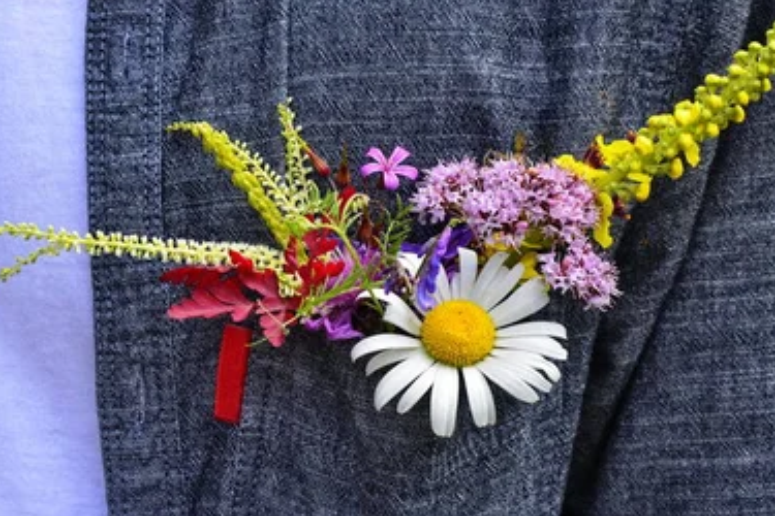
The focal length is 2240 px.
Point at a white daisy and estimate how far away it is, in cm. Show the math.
Position in the image: (466, 345)
Opposite edges: (368, 374), (563, 325)
Size in the image = √((563 - 368)² + (374 - 325)²) = 201 px
True size ≈ 6.7 cm
Distance = focal length · true size / size in the image = 2240 · 6.7 / 201 = 74.7 cm
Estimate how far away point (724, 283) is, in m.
0.799
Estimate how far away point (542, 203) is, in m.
0.748
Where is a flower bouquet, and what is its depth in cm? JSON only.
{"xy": [453, 252], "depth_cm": 75.8}
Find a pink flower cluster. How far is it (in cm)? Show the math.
Position in the image: (525, 217)
Opposite edges: (430, 168), (614, 267)
Size in the image = √((614 - 430)² + (267 - 168)²) = 209 px
True size ≈ 7.0 cm
Distance = focal length · true size / size in the image = 2240 · 7.0 / 209 = 75.0 cm
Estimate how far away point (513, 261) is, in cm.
76.0
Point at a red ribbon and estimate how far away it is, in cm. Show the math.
Position in the image: (232, 372)
Opposite edges: (226, 422), (236, 325)
Size in the image = √((236 - 226)² + (422 - 325)²) = 98 px
True size ≈ 3.4 cm
Distance = focal length · true size / size in the image = 2240 · 3.4 / 98 = 77.7 cm
